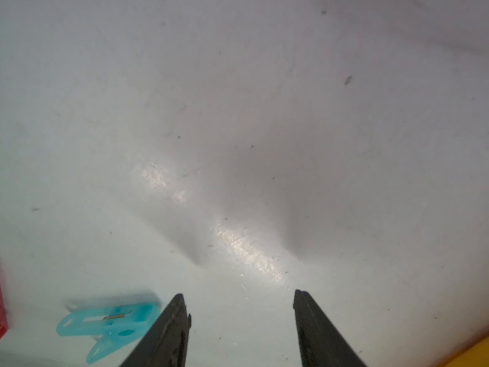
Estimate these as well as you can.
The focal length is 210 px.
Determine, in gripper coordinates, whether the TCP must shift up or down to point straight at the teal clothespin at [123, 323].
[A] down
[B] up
[A]
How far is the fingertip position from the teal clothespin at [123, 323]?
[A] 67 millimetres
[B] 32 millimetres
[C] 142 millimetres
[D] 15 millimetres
[A]
